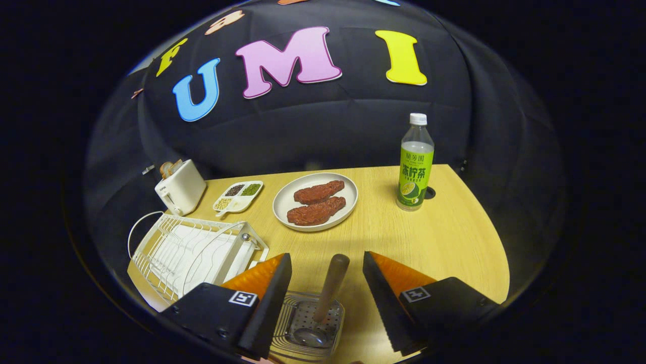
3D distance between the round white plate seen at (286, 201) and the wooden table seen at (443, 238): 351 millimeters.
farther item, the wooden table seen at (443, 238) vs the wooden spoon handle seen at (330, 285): The wooden table.
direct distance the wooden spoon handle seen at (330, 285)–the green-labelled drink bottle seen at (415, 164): 236 millimeters.
